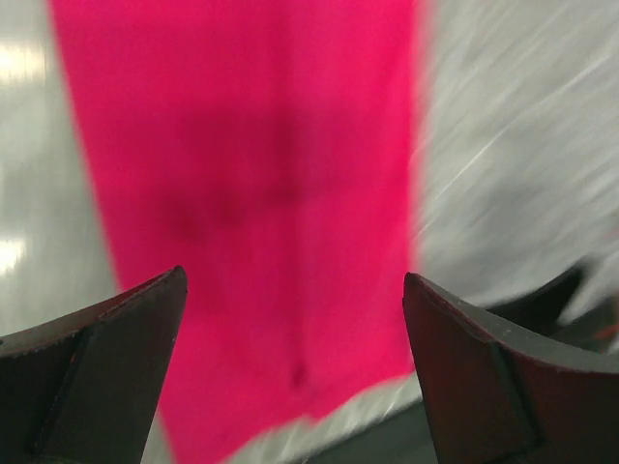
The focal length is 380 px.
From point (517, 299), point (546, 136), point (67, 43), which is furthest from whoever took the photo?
point (546, 136)

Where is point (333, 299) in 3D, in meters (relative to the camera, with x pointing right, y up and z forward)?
(0.019, -0.050, 0.294)

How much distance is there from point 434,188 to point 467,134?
2.16 inches

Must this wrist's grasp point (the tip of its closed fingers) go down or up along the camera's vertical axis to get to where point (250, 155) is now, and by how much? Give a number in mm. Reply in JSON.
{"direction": "up", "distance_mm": 65}

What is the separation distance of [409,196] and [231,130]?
0.161 meters

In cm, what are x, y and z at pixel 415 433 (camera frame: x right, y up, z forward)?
(11.6, -21.5, 40.5)

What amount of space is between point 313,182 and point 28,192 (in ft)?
0.516

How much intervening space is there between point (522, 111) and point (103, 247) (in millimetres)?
366

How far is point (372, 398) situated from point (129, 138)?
11.98 inches

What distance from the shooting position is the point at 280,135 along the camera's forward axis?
0.755 ft

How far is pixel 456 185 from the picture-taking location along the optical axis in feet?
1.092

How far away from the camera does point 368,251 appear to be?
301 millimetres

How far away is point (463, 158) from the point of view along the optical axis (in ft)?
1.077

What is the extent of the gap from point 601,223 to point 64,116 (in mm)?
592

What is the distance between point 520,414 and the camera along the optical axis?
0.067m

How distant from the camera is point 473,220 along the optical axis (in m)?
0.358

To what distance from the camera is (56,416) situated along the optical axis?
0.246ft

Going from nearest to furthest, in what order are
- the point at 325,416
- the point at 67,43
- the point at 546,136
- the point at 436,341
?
1. the point at 436,341
2. the point at 67,43
3. the point at 325,416
4. the point at 546,136

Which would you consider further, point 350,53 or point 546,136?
point 546,136

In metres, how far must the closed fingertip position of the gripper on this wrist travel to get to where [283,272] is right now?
0.115

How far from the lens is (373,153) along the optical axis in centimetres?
26.9

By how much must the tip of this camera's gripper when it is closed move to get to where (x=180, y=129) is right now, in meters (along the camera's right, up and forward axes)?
(-0.062, 0.073, 0.050)

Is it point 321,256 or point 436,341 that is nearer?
point 436,341

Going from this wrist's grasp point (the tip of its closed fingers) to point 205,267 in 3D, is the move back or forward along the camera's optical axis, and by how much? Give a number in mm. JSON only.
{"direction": "forward", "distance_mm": 86}

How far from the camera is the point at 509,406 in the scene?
7.0 cm

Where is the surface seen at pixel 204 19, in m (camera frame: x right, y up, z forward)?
(-0.053, 0.110, 0.193)
